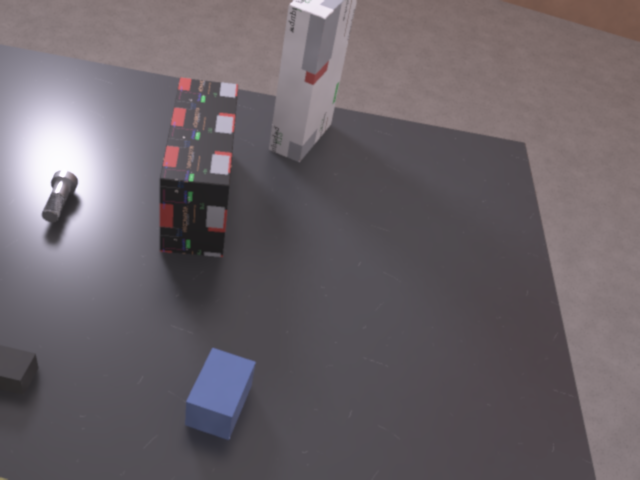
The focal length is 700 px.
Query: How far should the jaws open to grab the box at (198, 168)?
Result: 5.8 cm.
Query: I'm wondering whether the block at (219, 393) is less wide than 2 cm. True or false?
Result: False.
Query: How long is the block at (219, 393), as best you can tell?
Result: 6.1 cm.
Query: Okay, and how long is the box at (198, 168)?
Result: 18.0 cm.
